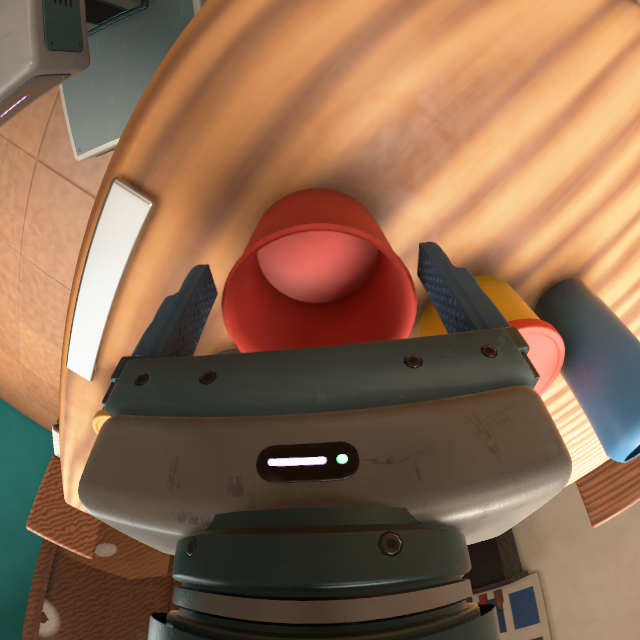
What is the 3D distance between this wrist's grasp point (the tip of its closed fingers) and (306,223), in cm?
3.7

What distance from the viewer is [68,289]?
3.623ft

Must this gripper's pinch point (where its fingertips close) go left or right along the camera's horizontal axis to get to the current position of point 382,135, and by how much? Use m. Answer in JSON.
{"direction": "right", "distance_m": 0.041}

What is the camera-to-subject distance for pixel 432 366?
2.74 inches

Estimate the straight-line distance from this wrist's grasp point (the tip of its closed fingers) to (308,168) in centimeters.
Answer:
7.0

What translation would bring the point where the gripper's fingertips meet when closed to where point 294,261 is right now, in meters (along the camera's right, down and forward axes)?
(-0.015, -0.014, 0.056)

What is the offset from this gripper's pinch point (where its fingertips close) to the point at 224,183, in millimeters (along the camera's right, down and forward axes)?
(-59, -61, 22)

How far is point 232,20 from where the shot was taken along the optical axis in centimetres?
11.7

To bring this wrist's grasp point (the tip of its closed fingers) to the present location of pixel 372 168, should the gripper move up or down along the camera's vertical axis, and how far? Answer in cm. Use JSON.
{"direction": "up", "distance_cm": 6.8}

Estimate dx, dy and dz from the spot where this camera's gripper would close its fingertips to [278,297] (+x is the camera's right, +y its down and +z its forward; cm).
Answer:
(-2.7, 1.1, 6.4)

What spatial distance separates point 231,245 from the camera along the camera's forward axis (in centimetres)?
21.1

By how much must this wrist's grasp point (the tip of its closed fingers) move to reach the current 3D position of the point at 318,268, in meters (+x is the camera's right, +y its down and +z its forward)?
(0.002, -0.009, 0.060)

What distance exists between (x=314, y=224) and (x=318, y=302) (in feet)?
0.386

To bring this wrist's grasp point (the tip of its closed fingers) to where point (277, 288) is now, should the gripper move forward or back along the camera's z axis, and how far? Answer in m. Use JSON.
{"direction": "forward", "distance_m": 0.069}

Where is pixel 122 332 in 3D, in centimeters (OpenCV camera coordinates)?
(-18.9, 1.2, 25.8)

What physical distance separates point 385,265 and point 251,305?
8.7 centimetres

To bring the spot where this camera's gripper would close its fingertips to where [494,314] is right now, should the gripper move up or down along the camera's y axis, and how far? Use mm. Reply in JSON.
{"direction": "down", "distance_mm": 26}

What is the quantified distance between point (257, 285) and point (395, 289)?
0.298ft

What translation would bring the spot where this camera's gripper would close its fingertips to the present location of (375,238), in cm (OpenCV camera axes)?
(2.7, -0.7, -3.3)

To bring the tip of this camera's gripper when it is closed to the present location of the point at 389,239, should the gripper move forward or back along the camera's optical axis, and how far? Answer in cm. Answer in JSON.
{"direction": "forward", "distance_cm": 4.9}
